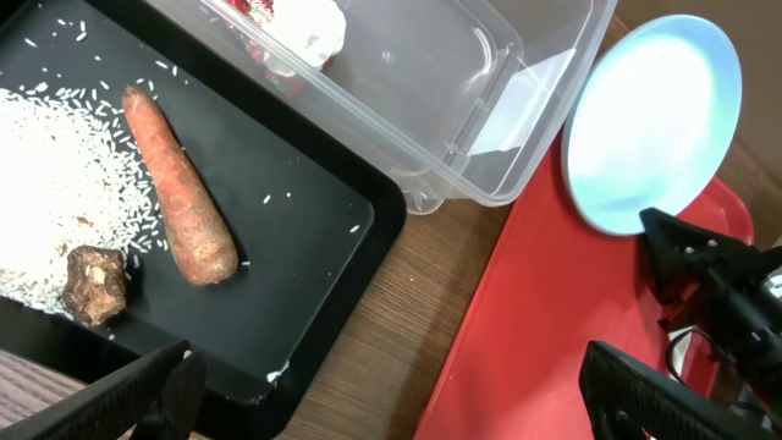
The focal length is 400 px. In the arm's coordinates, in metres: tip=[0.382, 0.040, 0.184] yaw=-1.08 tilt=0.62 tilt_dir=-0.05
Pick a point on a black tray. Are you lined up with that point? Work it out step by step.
Black tray: at (264, 319)
Where the gripper would land if lowered straight down: (293, 284)
Offset right in the image ≈ -0.019 m
Offset up in the image ≈ -0.024 m
Image right, in the arm's axes = (cos(yaw), sin(yaw)) = (cos(-1.08), sin(-1.08)) = (0.471, -0.882)
Image up, in the arm's axes = (-sin(yaw), cos(yaw)) = (0.882, 0.471)
Move = offset right × image right + offset up × image up = -0.019 × (0.471, -0.882) + (-0.024) × (0.882, 0.471) = (-0.030, 0.005) m
New position = tip + move = (0.382, 0.040) + (-0.030, 0.005) = (0.352, 0.045) m
Length of the move = √((-0.030)² + 0.005²) = 0.030 m
Lined up (within 0.02 m)? 0.030 ≥ 0.02, so no
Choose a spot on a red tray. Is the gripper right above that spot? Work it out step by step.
Red tray: at (563, 295)
Where the gripper would land if lowered straight down: (293, 284)
Offset right in the image ≈ 0.242 m
Offset up in the image ≈ -0.016 m
Image right, in the arm's axes = (cos(yaw), sin(yaw)) = (cos(-1.08), sin(-1.08)) = (0.471, -0.882)
Image up, in the arm's axes = (-sin(yaw), cos(yaw)) = (0.882, 0.471)
Move = offset right × image right + offset up × image up = 0.242 × (0.471, -0.882) + (-0.016) × (0.882, 0.471) = (0.100, -0.221) m
New position = tip + move = (0.382, 0.040) + (0.100, -0.221) = (0.482, -0.181) m
Length of the move = √(0.100² + (-0.221)²) = 0.243 m
Lined up (within 0.02 m)? 0.243 ≥ 0.02, so no
